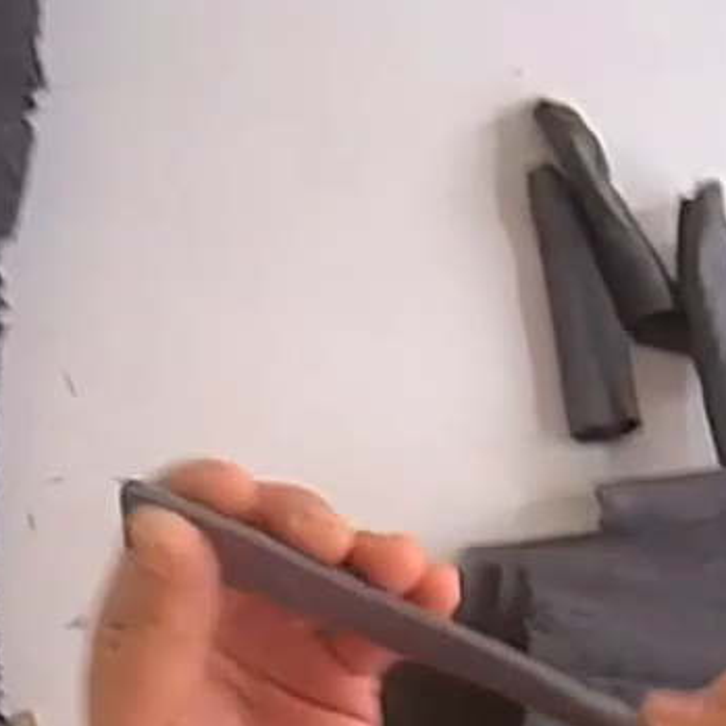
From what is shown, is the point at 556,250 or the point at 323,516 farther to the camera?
the point at 556,250

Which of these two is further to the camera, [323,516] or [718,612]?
[718,612]

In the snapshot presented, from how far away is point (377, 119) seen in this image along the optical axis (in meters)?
0.785

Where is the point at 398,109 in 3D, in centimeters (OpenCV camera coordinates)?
(2.0, -14.6, 78.5)

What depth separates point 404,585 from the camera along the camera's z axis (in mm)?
314

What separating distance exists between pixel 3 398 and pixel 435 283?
23.4 centimetres

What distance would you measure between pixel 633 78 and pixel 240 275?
0.248 m

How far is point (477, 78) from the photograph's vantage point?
2.560ft

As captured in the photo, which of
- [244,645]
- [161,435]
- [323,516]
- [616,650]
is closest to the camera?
[323,516]

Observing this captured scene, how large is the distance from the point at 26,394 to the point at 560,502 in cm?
28.0

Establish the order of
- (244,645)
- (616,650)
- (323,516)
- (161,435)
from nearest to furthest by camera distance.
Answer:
1. (323,516)
2. (244,645)
3. (616,650)
4. (161,435)

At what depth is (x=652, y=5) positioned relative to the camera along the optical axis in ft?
2.623

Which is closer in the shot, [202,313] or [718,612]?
[718,612]

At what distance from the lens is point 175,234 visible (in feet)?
2.505

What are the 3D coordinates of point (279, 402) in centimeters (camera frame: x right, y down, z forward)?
(-4.3, 2.1, 70.9)

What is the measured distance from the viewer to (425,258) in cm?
73.9

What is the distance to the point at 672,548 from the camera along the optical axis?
2.146 feet

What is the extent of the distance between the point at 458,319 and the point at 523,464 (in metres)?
0.090

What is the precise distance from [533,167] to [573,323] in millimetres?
92

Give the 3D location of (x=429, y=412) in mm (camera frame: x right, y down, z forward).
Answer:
(34, 25, 695)

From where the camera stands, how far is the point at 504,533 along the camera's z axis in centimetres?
66.0

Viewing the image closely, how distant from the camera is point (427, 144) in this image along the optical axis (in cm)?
76.8

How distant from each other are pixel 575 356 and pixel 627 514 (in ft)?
0.278
